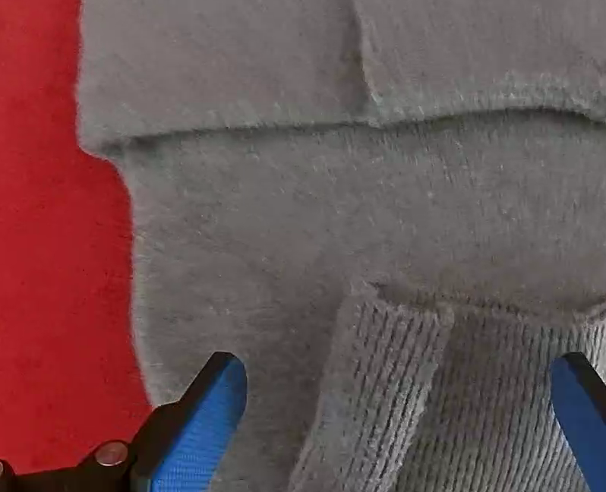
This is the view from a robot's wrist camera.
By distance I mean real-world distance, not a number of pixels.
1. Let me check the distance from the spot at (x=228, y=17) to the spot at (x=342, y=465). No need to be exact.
Around 161 millimeters, point to point.
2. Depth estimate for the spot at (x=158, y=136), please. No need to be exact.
Around 160 millimeters.
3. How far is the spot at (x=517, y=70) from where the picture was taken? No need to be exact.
Somewhere near 148 millimeters.
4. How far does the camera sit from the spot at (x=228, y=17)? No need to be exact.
The spot at (x=228, y=17) sits about 167 millimeters away.
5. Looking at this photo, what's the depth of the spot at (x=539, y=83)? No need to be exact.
146 millimeters, roughly.
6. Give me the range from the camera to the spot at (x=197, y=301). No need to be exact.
153 millimeters.
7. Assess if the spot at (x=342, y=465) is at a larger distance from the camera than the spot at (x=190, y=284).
no
